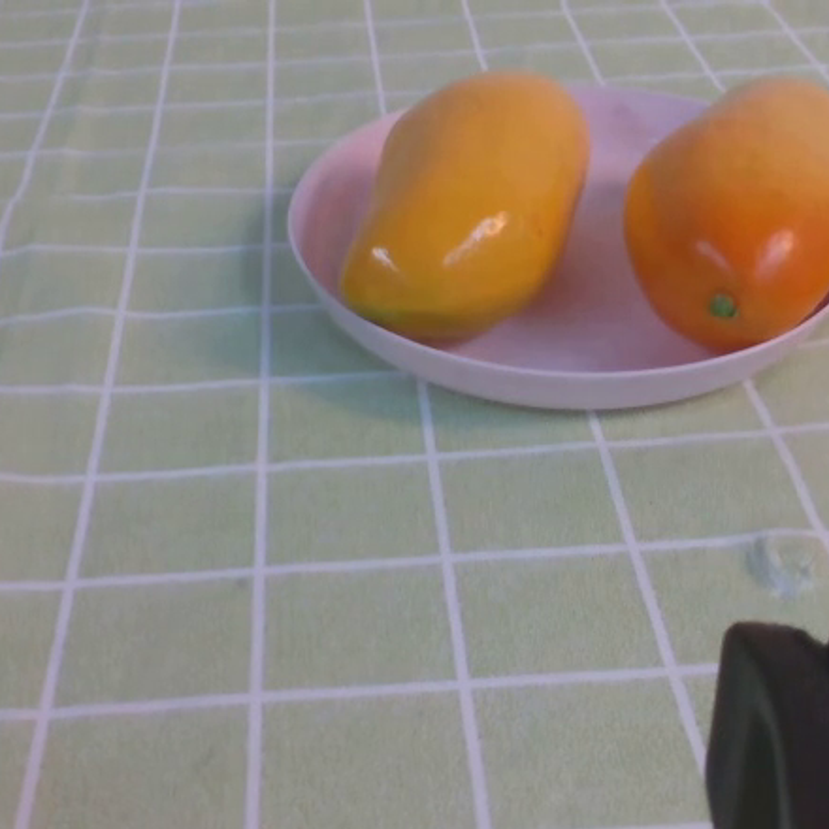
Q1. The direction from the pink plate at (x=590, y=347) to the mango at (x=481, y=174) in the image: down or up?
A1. Up.

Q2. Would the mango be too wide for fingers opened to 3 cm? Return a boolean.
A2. True

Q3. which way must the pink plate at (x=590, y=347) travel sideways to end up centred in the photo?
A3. Left.

